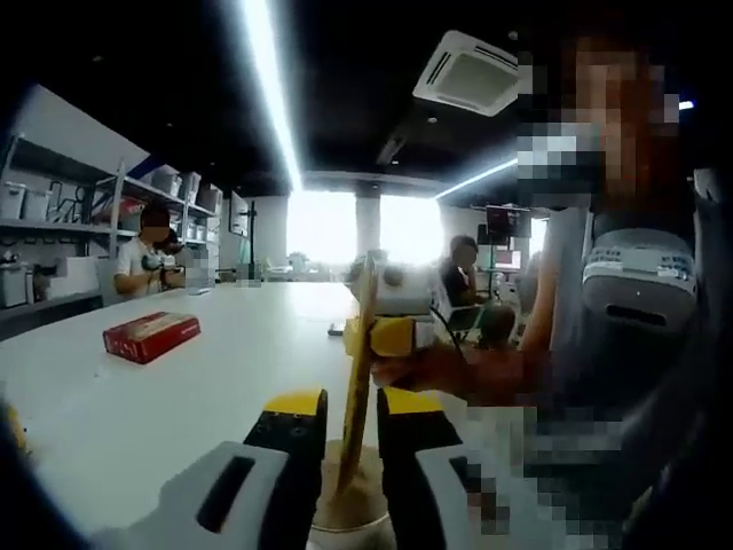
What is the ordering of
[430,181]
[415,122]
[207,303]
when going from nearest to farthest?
[207,303] < [415,122] < [430,181]

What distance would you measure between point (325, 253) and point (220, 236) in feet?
7.149

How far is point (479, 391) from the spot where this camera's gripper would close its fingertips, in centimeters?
22.1

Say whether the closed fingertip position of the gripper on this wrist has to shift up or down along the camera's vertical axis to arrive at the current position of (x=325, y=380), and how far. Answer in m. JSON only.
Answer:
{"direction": "down", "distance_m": 0.110}

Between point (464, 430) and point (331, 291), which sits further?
point (331, 291)

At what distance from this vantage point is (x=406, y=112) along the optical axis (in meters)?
2.526

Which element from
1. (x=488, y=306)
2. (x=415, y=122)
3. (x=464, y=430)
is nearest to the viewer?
(x=464, y=430)

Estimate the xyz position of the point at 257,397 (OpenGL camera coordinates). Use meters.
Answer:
(-0.144, -0.165, -0.286)

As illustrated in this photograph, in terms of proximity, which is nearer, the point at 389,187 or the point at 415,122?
the point at 415,122

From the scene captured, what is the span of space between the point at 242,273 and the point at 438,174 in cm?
409.4

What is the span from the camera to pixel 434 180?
14.517 ft

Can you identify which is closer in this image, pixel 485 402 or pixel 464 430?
pixel 464 430

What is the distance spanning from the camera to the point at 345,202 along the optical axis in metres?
4.882

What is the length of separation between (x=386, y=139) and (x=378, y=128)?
320mm

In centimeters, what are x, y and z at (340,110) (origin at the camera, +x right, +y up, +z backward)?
(-25.2, 213.0, -254.5)

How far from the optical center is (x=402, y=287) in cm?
25.1

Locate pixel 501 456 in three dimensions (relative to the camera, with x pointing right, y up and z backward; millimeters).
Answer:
(138, -175, -159)

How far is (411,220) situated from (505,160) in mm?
2375

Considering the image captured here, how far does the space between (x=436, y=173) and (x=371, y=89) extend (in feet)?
8.764

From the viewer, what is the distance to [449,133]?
288.3 centimetres

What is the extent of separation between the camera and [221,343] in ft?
1.564

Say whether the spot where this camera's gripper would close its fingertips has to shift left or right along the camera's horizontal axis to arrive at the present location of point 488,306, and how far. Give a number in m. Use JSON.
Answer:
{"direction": "right", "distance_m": 1.121}

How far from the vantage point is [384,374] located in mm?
248

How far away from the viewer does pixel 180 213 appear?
270.2cm

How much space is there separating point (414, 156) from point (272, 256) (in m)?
3.347

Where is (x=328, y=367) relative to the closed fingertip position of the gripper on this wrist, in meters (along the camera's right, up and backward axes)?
(-0.055, -0.106, -0.282)

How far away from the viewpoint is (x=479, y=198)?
4922mm
